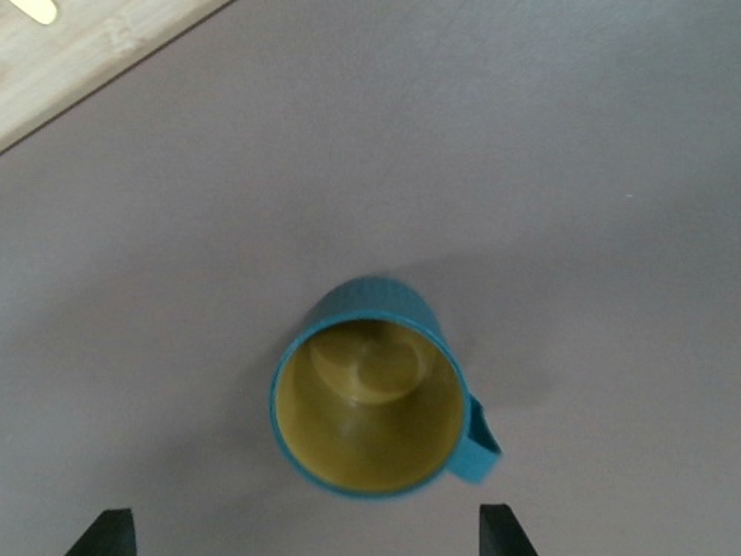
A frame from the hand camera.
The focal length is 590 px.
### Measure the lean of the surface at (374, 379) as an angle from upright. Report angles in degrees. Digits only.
87

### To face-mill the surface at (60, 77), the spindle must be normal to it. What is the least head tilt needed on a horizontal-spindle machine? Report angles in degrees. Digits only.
83

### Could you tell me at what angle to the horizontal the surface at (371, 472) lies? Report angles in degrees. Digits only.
86

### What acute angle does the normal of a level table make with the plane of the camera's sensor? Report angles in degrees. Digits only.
80

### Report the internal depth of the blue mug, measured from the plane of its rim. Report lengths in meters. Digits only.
0.10

